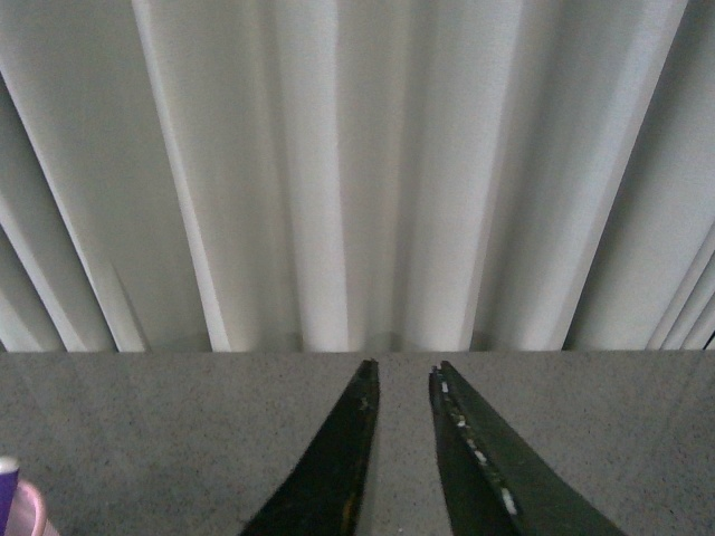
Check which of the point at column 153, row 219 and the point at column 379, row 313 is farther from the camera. point at column 379, row 313
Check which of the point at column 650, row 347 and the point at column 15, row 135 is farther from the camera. point at column 650, row 347
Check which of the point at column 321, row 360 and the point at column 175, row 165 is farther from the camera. point at column 321, row 360
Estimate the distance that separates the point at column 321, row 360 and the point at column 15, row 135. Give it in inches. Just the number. 15.1
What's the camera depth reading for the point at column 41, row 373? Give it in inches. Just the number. 20.7
